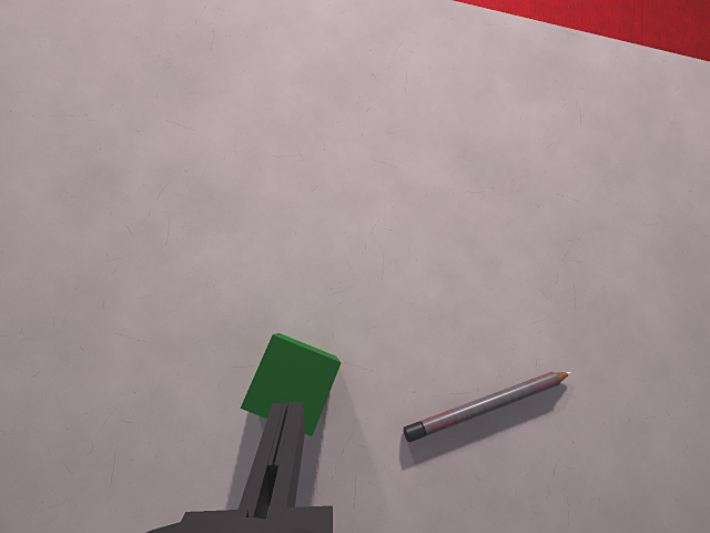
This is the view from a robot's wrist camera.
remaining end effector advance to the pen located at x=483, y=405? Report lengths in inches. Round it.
4

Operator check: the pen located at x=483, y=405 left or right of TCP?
right

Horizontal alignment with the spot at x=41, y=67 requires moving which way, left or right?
left

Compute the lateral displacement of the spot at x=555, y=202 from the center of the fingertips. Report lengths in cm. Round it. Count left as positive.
-20

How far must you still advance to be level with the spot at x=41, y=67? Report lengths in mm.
166

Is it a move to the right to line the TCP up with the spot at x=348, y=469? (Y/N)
Y.

